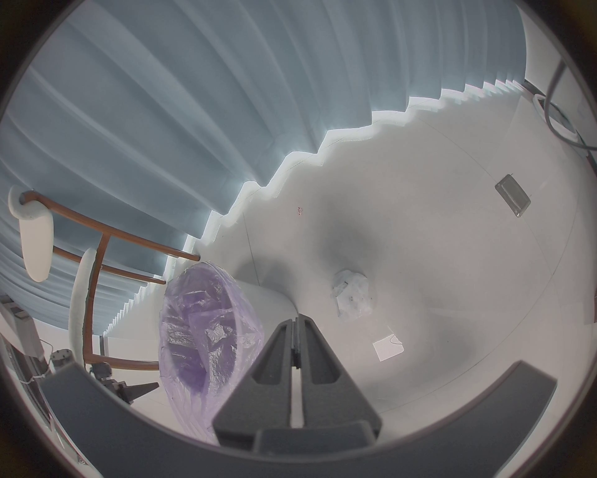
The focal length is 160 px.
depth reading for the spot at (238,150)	44 centimeters
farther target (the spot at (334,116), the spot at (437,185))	The spot at (334,116)
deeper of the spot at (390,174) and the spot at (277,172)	The spot at (277,172)
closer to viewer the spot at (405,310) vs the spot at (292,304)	The spot at (405,310)
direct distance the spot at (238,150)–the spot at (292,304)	49 centimeters
